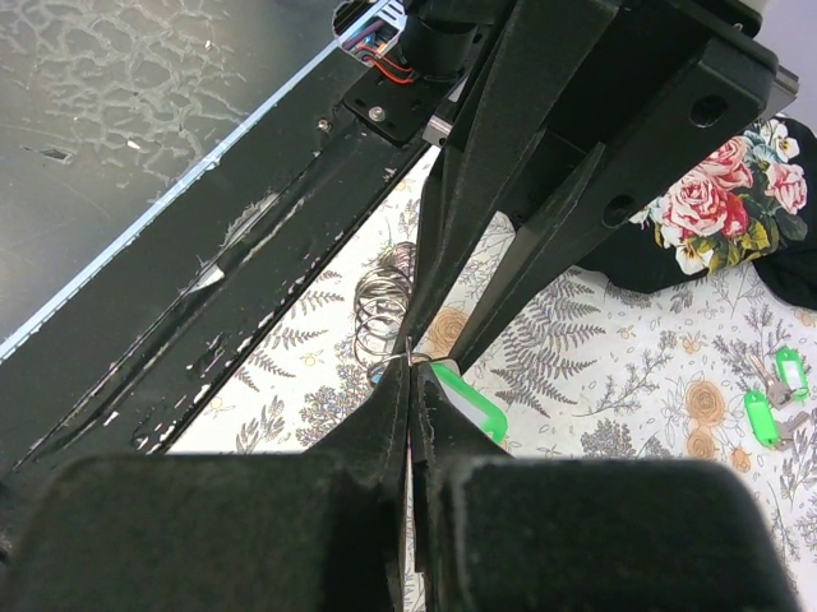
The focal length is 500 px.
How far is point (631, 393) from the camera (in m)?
0.428
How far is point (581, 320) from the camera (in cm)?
43.9
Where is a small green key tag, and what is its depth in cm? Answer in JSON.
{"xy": [789, 362], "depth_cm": 46.7}
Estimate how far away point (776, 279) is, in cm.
48.5
